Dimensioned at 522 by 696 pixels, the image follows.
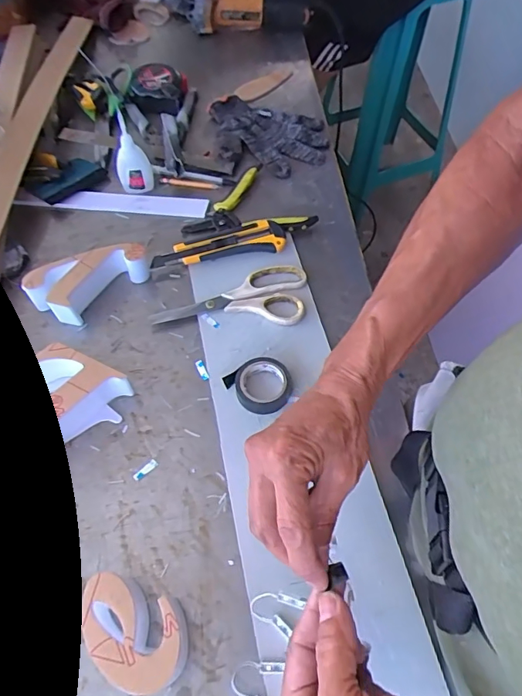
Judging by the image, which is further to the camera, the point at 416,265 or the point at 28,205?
the point at 28,205

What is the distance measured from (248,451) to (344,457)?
6.2cm

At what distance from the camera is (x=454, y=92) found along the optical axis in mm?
1615

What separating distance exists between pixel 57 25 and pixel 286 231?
67.8cm

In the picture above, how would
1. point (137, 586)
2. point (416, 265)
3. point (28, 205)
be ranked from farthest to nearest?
1. point (28, 205)
2. point (137, 586)
3. point (416, 265)

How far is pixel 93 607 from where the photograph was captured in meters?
0.372

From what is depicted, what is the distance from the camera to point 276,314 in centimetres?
55.8

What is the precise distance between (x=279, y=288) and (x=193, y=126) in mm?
339

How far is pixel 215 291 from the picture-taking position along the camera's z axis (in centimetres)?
60.5

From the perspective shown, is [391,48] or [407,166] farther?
[407,166]

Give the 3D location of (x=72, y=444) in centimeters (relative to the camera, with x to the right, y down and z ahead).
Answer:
(-19.0, 9.8, 48.5)

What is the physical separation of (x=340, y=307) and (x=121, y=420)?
28.1 centimetres

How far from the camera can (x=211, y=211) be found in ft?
2.116

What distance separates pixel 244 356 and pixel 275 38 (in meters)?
0.687

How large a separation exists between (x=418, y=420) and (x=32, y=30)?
0.854m

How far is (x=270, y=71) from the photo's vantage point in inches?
32.59

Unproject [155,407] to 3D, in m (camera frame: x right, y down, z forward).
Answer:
(-0.111, 0.063, 0.505)

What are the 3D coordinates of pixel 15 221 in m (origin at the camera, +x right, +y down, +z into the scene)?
(-0.329, -0.169, 0.642)

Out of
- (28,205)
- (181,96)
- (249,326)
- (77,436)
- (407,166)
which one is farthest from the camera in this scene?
(407,166)

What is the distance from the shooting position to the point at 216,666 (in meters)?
0.386

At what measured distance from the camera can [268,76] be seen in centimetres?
80.5

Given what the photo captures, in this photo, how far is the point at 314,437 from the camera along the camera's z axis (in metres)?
0.300

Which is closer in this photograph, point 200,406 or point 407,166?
point 200,406
